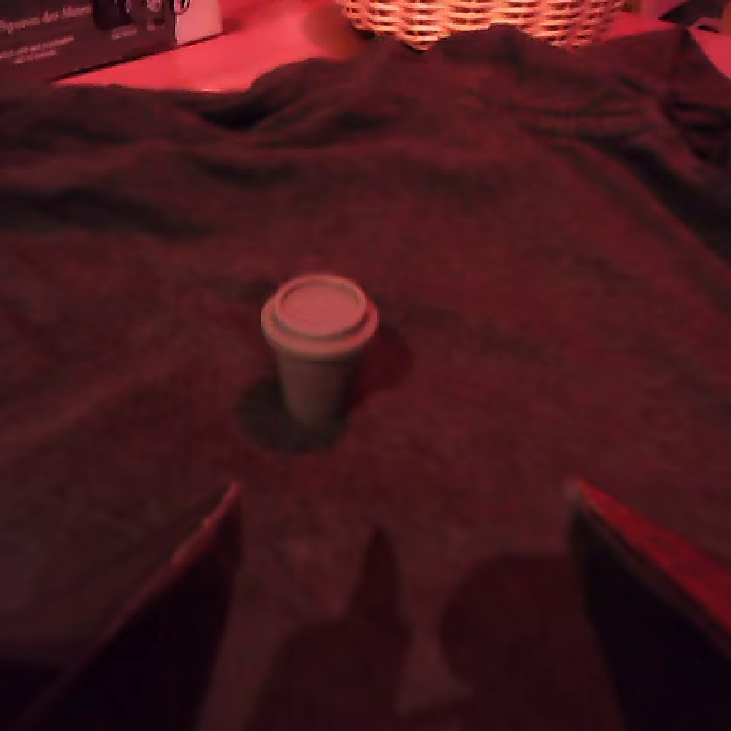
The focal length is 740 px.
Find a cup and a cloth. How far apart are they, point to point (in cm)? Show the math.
Cup: at (318, 324), depth ≈ 22.2 cm
Cloth: at (619, 305), depth ≈ 29.2 cm
Difference across the image ≈ 11.3 cm
Depth difference = 29.2 − 22.2 = 7.0 cm
Straight-line distance = √(difference across the image² + depth difference²) = √(11.3² + 7.0²) = 13.3 cm
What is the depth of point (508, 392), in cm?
25.7
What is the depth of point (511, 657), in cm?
18.4
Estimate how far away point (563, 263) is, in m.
0.307
